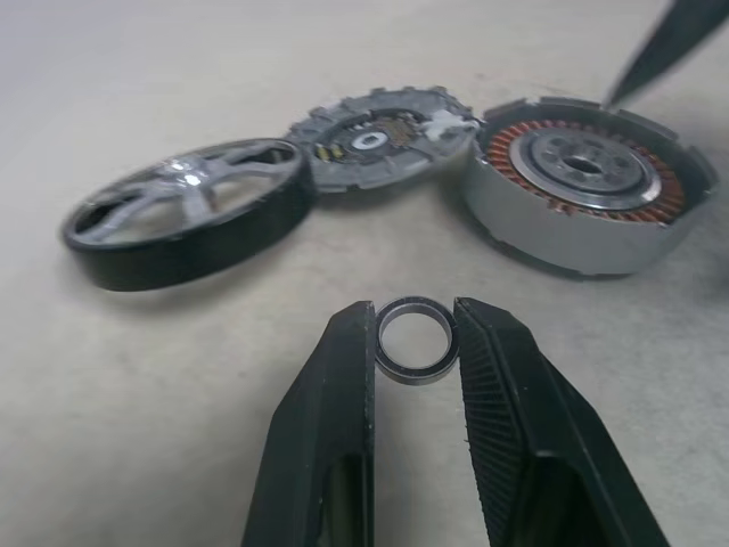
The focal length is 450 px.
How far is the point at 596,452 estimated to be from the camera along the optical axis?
60 mm

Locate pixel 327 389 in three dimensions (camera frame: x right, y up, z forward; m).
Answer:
(-0.006, -0.017, 0.068)

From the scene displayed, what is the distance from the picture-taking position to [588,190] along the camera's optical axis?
0.553 ft

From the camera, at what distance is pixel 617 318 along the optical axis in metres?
0.159

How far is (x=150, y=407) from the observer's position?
13.1 cm

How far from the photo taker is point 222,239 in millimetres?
131

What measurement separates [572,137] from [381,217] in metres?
0.090

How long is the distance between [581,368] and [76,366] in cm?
15.9

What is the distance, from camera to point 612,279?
17.3cm

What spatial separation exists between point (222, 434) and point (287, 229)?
0.065 metres

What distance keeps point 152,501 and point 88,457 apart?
2.4 centimetres

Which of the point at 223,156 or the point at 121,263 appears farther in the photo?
the point at 223,156

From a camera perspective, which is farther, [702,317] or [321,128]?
[321,128]

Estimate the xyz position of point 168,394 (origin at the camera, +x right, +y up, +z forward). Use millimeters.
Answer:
(-59, -36, 134)

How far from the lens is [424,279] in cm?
17.0

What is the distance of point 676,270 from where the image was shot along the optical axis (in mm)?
179

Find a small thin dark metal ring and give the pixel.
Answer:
(416, 339)
